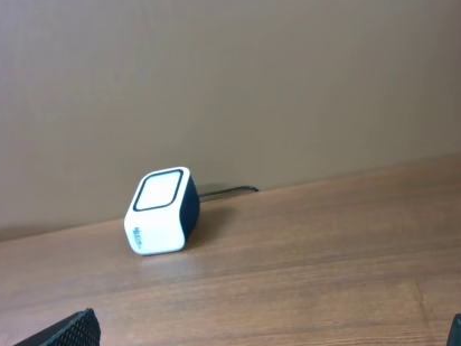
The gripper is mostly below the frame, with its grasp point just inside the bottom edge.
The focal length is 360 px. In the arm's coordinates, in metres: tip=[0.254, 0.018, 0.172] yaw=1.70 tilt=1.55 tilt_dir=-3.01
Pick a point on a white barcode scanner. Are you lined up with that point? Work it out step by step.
White barcode scanner: pixel (162, 213)
Where the gripper would land if lowered vertically: below the image
Offset right in the image ≈ -0.195 m
Offset up in the image ≈ 0.379 m
Image right, in the arm's axes = (cos(yaw), sin(yaw)) = (cos(1.70), sin(1.70)) = (-0.129, 0.992)
Image up, in the arm's axes = (-sin(yaw), cos(yaw)) = (-0.992, -0.129)
Move = offset right · image right + offset up · image up = -0.195 · (-0.129, 0.992) + 0.379 · (-0.992, -0.129) = (-0.351, -0.242) m
Goal = tip + move = (0.254, 0.018) + (-0.351, -0.242) = (-0.097, -0.224) m
Distance to move = √((-0.351)² + (-0.242)²) = 0.426 m
Lined up (within 0.02 m)? 0.426 ≥ 0.02, so no
